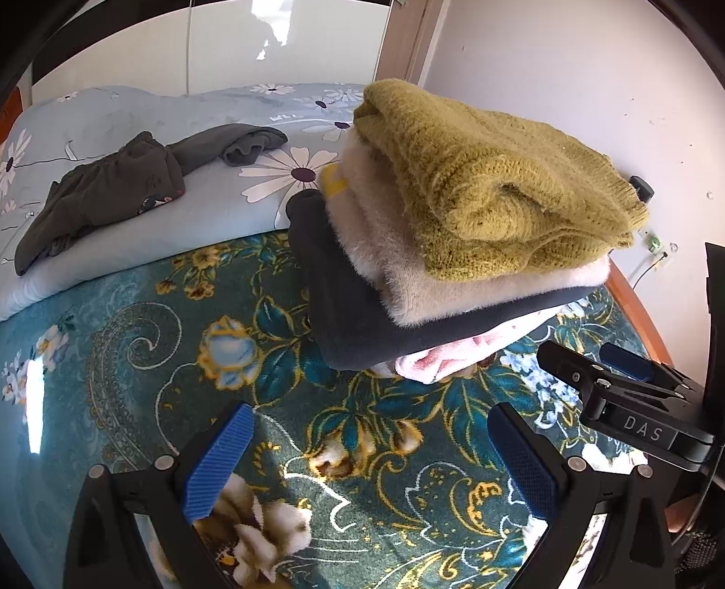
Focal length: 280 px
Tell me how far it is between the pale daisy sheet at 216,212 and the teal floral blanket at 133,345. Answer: 205 millimetres
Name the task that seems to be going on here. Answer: Folding and stacking clothes
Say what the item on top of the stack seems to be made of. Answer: It seems to be made of a thick, fuzzy knitted yarn.
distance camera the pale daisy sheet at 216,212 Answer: 338 millimetres
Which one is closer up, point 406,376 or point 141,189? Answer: point 406,376
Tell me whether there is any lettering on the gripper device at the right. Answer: Yes, there is lettering.
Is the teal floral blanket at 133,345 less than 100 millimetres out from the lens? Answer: nope
